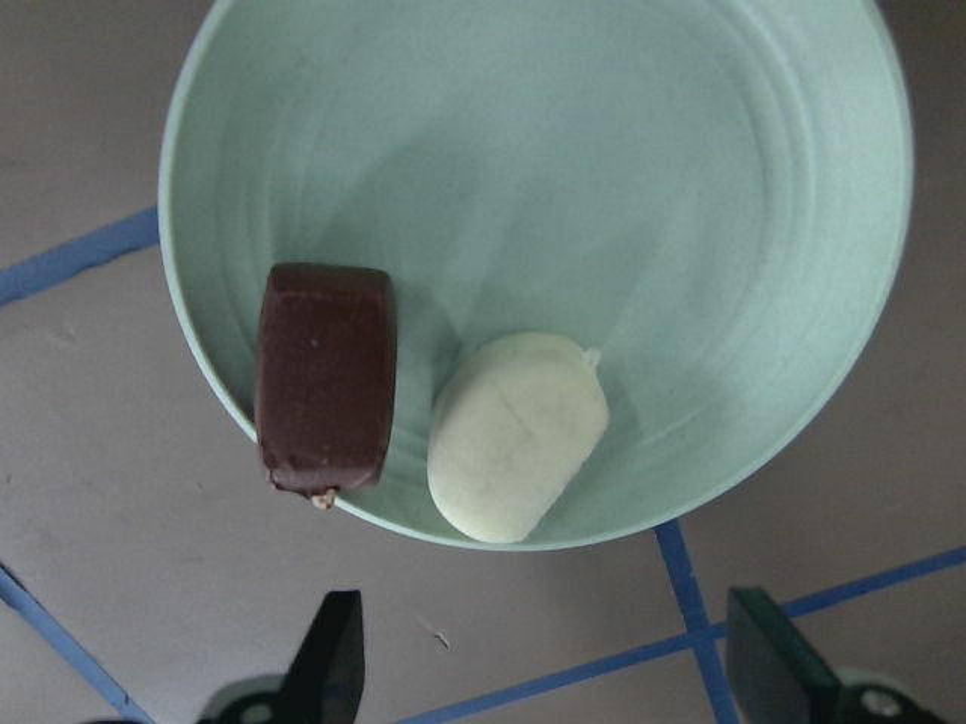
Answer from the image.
1. If the cream-white bun near 516,436 were turned to face the dark reddish-brown bun near 325,379, would it be facing to the right or left in the photo?
left
2. If this image were rotated a full 360 degrees, on which side of the cream-white bun near 516,436 would the dark reddish-brown bun near 325,379 be, left or right?
left
